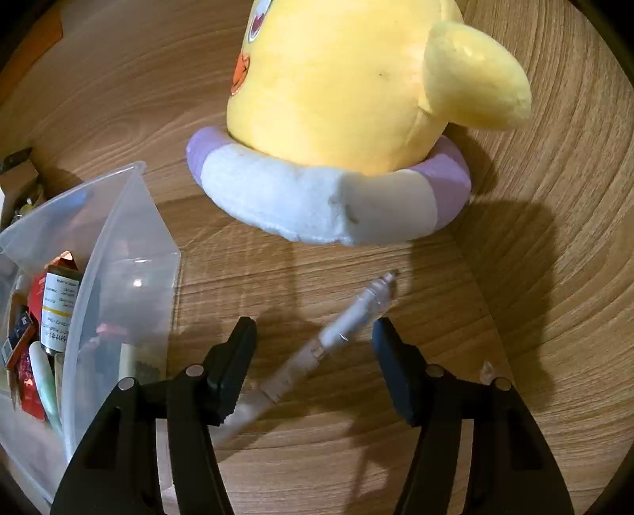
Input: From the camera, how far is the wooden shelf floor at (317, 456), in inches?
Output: around 3.5 in
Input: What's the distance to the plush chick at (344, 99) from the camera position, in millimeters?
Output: around 82 mm
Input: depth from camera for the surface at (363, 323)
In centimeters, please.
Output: around 12.8 cm
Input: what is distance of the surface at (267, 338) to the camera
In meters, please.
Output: around 0.124 m
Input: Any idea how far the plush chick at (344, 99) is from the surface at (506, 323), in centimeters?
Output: around 15.2 cm
